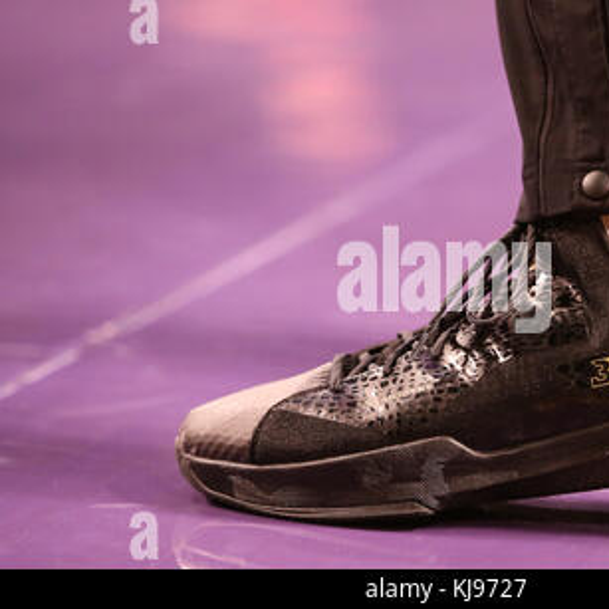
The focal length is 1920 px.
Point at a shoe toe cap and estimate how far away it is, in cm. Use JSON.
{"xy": [239, 419], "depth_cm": 98.0}
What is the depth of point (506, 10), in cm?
96.3
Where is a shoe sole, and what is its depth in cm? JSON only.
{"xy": [528, 465], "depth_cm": 94.6}
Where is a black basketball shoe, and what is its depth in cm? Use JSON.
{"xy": [528, 393], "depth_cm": 94.8}
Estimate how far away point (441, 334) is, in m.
0.98
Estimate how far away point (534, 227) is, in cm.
97.2
